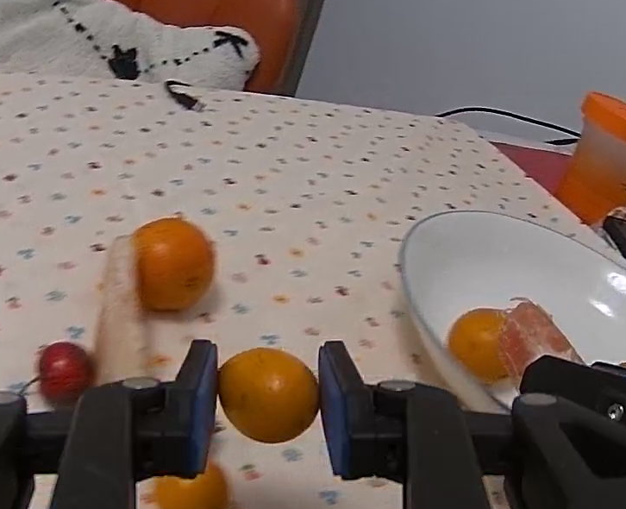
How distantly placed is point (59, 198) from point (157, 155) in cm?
9.3

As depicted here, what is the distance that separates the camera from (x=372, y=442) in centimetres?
10.6

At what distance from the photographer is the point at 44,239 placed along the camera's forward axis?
306 mm

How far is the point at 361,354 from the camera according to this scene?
311 mm

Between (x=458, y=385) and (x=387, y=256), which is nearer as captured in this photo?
(x=458, y=385)

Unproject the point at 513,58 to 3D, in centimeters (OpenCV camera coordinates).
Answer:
(41.7, -39.6, 123.7)

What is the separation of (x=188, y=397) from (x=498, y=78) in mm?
1291

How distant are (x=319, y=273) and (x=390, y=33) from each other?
1.361m

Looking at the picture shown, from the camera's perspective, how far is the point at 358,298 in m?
0.351

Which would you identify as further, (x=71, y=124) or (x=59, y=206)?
(x=71, y=124)

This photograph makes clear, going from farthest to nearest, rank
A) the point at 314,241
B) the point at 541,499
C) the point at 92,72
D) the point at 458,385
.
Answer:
the point at 92,72 → the point at 314,241 → the point at 458,385 → the point at 541,499

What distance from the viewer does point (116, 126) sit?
0.434 m

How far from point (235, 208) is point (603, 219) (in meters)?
0.364

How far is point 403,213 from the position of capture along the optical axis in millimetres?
457

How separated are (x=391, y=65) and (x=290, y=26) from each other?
769 millimetres

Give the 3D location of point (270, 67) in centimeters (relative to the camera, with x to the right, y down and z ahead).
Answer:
(-5.9, -26.1, 87.5)

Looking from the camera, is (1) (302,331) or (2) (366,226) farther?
(2) (366,226)

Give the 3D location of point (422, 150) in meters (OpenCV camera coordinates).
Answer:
(0.100, -0.093, 0.574)

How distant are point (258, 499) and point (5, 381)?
0.106 m

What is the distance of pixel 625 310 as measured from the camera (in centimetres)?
38.2

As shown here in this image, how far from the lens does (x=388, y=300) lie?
35.8cm

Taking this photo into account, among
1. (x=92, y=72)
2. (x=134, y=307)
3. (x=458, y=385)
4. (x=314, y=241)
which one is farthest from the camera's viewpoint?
(x=92, y=72)

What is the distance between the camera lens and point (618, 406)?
0.141 meters
